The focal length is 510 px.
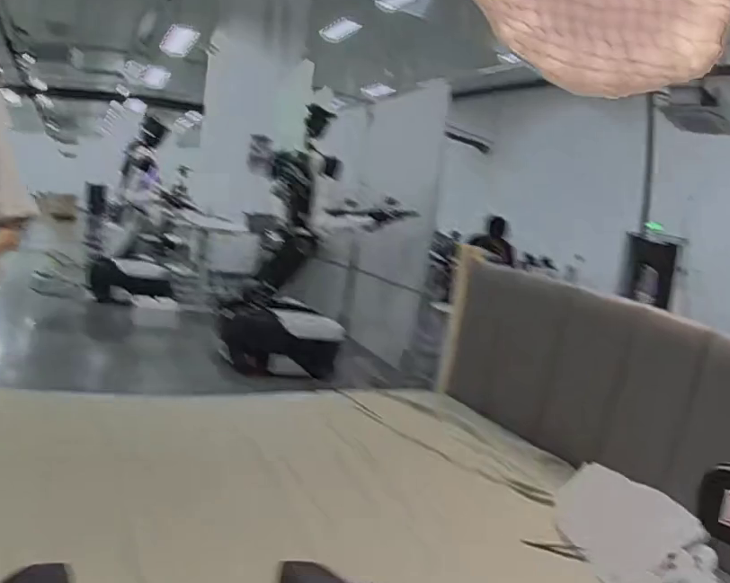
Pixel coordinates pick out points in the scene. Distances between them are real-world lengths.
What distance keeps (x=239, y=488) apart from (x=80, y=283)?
13.996 ft

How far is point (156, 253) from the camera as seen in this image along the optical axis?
428.0cm

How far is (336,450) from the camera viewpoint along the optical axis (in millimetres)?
886

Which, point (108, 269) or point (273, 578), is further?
point (108, 269)

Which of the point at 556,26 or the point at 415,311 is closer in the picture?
the point at 556,26

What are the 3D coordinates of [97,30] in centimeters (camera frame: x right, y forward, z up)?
(-362.6, 633.1, 410.8)

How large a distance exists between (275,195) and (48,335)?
1651 millimetres

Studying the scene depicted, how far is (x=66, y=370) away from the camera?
2213 mm

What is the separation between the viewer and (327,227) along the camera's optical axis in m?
2.768

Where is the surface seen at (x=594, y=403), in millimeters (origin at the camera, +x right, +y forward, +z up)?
(478, 981, -204)

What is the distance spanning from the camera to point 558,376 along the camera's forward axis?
1.063m

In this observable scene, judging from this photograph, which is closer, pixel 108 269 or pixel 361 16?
pixel 108 269

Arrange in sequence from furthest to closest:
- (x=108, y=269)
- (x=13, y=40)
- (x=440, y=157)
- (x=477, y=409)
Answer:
(x=13, y=40)
(x=108, y=269)
(x=440, y=157)
(x=477, y=409)

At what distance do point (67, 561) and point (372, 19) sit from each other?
26.585 feet

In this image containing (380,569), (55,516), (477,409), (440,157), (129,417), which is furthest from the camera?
(440,157)

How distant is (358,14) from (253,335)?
6.185 m

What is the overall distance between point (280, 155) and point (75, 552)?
2.634m

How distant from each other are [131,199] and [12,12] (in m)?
4.998

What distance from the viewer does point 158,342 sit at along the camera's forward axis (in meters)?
2.975

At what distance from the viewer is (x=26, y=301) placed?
10.873 feet

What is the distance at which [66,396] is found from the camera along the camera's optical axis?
2.722ft

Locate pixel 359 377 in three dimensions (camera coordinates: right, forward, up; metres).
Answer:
(-0.025, 3.034, -0.505)

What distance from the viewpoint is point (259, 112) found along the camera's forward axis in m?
5.876
